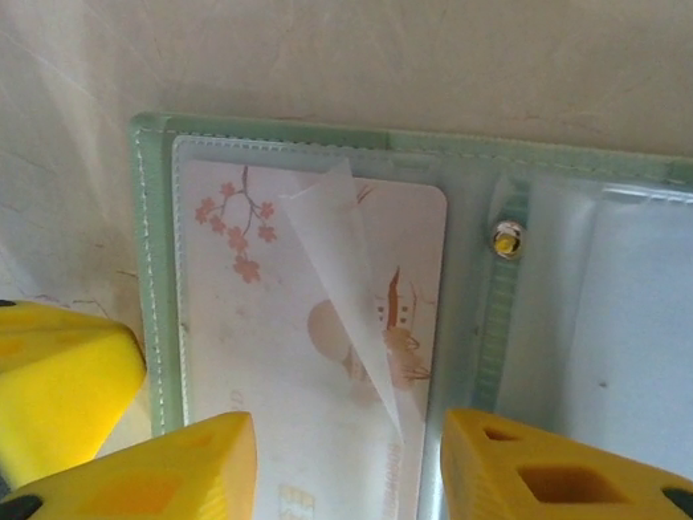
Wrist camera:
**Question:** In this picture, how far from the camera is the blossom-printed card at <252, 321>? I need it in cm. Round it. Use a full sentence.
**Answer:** The distance from the camera to the blossom-printed card at <252, 321> is 11 cm.

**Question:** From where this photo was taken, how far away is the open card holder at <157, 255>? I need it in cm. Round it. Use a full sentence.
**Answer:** The estimated depth of the open card holder at <157, 255> from the camera is 12 cm.

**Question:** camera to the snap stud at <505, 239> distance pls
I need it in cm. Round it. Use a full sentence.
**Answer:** Measured from the camera, the snap stud at <505, 239> is 8 cm away.

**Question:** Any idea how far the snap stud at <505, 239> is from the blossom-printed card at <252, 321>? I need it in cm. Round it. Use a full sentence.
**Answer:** From the snap stud at <505, 239> to the blossom-printed card at <252, 321> it is 5 cm.

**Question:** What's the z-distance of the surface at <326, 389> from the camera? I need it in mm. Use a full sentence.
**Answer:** The distance from the camera to the surface at <326, 389> is 104 mm.

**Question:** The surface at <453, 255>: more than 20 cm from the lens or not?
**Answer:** no

